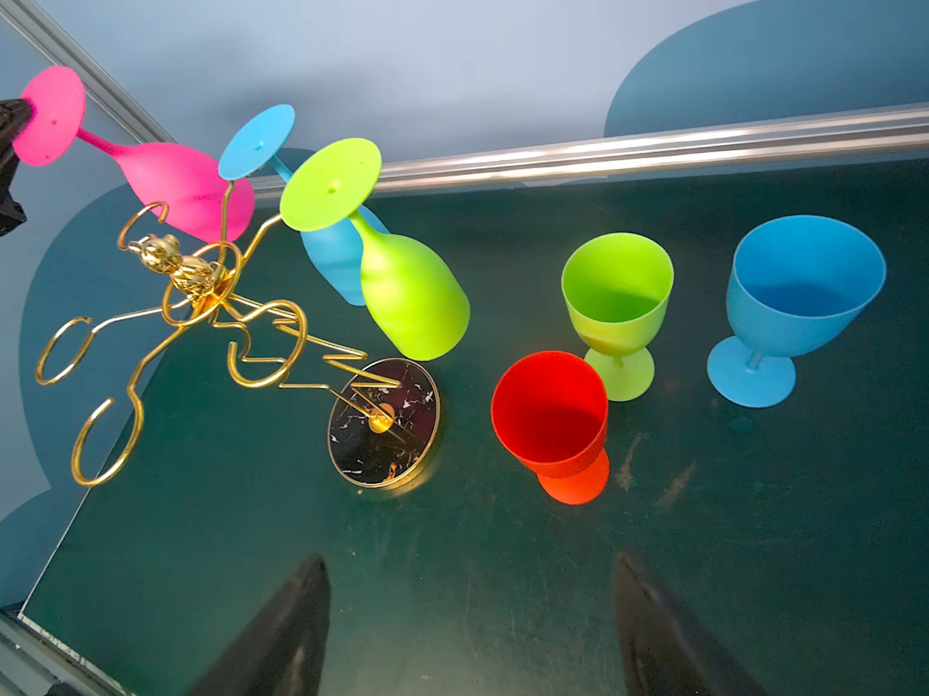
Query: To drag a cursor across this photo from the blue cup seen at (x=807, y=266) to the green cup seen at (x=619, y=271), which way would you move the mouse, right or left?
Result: Left.
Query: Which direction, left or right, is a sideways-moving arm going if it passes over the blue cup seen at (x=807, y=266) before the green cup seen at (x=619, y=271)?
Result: Left.
